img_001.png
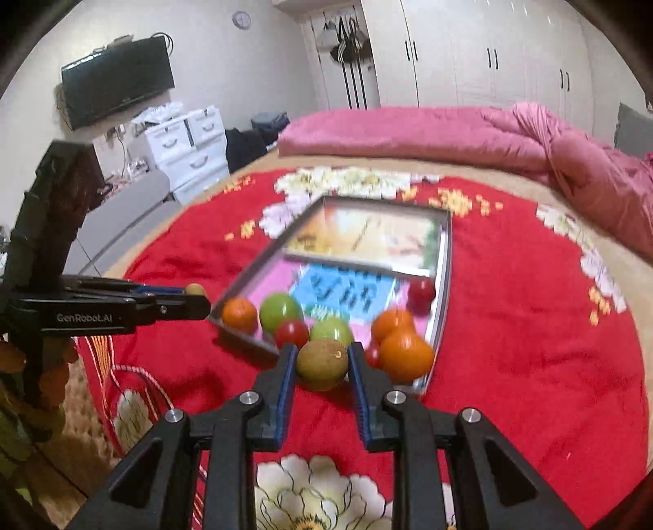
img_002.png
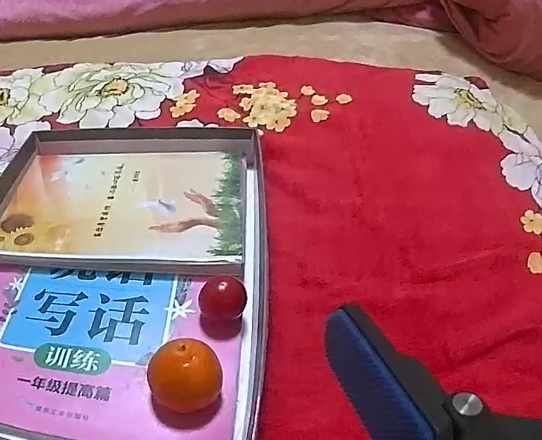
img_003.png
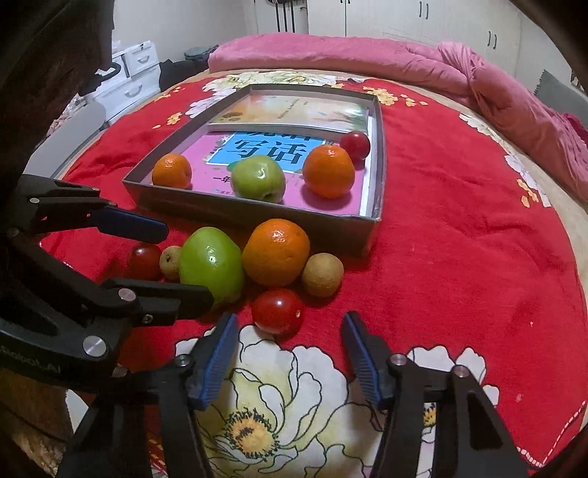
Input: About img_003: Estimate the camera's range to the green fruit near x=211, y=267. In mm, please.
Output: around 120 mm
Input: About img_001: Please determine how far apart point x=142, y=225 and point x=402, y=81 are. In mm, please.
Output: around 2528 mm
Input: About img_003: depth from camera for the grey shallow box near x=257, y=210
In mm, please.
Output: around 136 mm
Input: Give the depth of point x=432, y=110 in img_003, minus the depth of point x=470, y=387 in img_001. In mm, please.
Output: 108 mm
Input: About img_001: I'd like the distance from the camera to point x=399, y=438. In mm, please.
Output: around 62 mm
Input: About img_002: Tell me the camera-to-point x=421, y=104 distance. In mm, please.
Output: around 469 mm
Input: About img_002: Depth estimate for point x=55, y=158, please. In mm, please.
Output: around 400 mm
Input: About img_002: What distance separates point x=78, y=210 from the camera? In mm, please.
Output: around 349 mm
